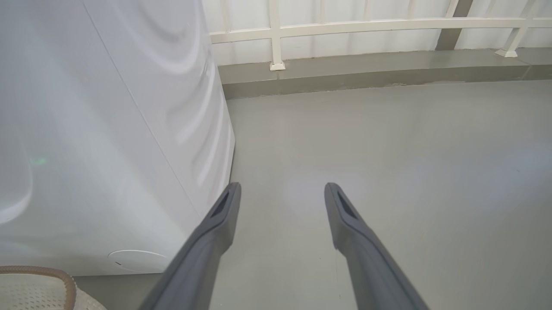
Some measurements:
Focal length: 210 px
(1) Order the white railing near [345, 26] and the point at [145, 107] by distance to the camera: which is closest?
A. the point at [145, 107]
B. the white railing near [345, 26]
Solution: A
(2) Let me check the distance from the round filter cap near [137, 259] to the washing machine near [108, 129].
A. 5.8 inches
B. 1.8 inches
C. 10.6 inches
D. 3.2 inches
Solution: C
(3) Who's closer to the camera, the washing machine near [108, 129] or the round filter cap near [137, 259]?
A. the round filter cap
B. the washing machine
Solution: B
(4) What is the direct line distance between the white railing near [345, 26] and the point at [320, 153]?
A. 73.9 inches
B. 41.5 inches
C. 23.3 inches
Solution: C
